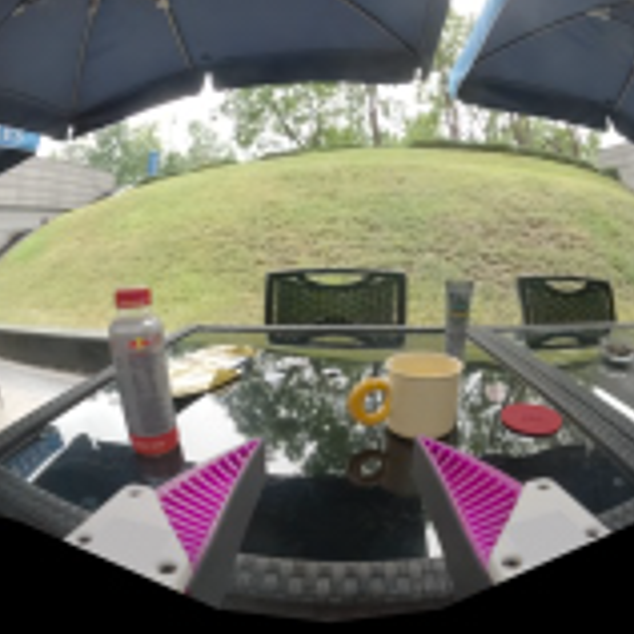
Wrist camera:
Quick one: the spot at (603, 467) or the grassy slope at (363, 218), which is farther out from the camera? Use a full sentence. Comparing the spot at (603, 467) and the grassy slope at (363, 218), the more distant object is the grassy slope at (363, 218).
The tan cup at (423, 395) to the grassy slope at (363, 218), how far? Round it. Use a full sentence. The segment joining the tan cup at (423, 395) and the grassy slope at (363, 218) has a length of 389 cm.
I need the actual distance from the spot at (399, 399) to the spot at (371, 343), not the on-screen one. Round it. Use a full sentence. Between the spot at (399, 399) and the spot at (371, 343), the distance is 42 cm.
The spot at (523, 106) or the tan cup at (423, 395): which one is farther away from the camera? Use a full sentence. Comparing how far the spot at (523, 106) and the tan cup at (423, 395) are from the camera, the farther is the spot at (523, 106).
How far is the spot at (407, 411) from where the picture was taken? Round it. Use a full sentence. The spot at (407, 411) appears at a camera distance of 36 cm.
